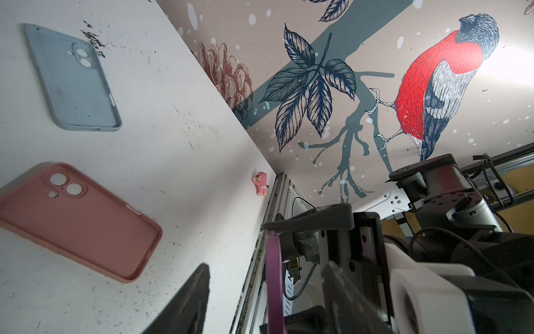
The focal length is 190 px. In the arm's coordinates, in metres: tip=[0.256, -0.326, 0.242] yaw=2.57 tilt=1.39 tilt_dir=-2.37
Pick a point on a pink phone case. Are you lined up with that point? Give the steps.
Pink phone case: at (86, 223)
Where the gripper would land if it went straight down: (90, 328)
Offset right in the image ~ -0.056 m
Offset up in the image ~ 0.085 m
Image right, in the arm's axes = (cos(yaw), sin(yaw)) = (cos(2.57), sin(2.57)) = (-0.841, 0.541)
Image up, in the arm's axes = (-sin(yaw), cos(yaw)) = (-0.541, -0.841)
Move = offset right * image right + offset up * image up = -0.056 * (-0.841, 0.541) + 0.085 * (-0.541, -0.841) = (0.001, -0.102) m
Target = tip + move = (0.256, -0.326) + (0.001, -0.102) = (0.257, -0.428) m
Length of the move = sqrt(0.001**2 + (-0.102)**2) = 0.102 m
Lined up (within 0.02 m)? 0.102 >= 0.02, so no
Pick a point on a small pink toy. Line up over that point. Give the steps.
Small pink toy: at (261, 187)
Where the gripper would land if it went straight down: (90, 328)
Offset right in the image ~ 0.240 m
Offset up in the image ~ 0.315 m
Image right, in the arm's axes = (cos(yaw), sin(yaw)) = (cos(2.57), sin(2.57)) = (-0.841, 0.541)
Image up, in the arm's axes = (-sin(yaw), cos(yaw)) = (-0.541, -0.841)
Move = offset right * image right + offset up * image up = 0.240 * (-0.841, 0.541) + 0.315 * (-0.541, -0.841) = (-0.372, -0.135) m
Target = tip + move = (0.256, -0.326) + (-0.372, -0.135) = (-0.116, -0.461) m
Length of the move = sqrt((-0.372)**2 + (-0.135)**2) = 0.396 m
Lined up before the move (within 0.02 m)? 0.396 >= 0.02, so no
